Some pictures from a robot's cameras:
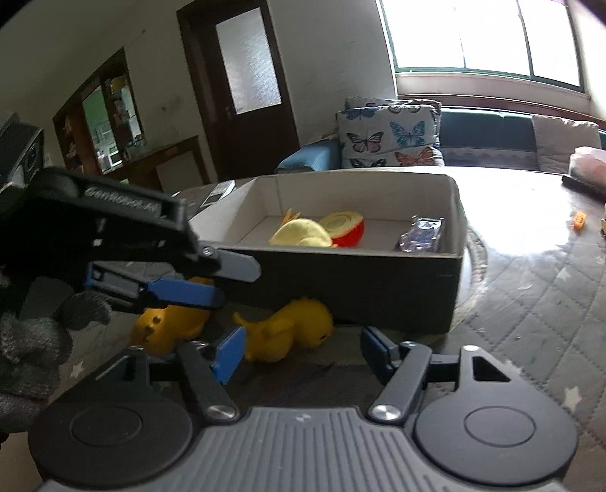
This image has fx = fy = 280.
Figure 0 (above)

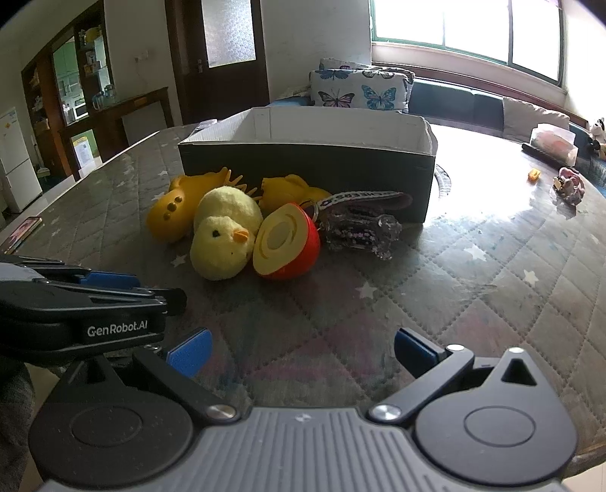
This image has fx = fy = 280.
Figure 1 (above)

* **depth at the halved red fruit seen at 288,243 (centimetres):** 19
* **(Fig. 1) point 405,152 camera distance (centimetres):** 22
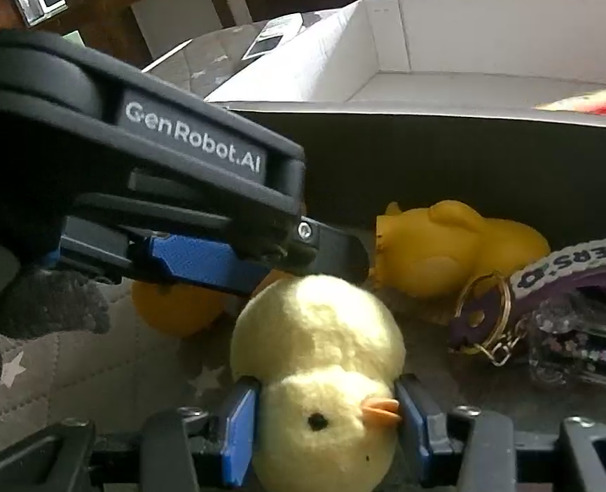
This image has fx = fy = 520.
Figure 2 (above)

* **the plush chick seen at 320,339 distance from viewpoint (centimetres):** 13
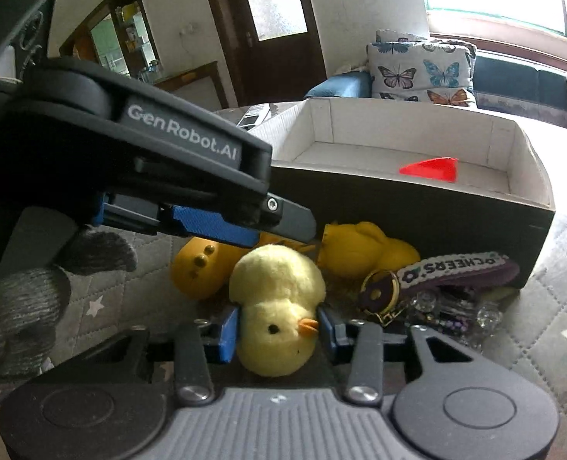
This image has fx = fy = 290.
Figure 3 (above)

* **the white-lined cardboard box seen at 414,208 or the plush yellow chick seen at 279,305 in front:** plush yellow chick
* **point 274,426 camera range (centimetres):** 5
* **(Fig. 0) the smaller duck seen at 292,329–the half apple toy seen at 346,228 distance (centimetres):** 14
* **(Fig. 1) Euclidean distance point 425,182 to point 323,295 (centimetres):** 14
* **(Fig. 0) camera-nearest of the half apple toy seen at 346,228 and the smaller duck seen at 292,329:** smaller duck
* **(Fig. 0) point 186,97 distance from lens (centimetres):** 208
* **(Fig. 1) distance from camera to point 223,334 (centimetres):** 18
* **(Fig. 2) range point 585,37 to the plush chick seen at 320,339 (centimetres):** 30
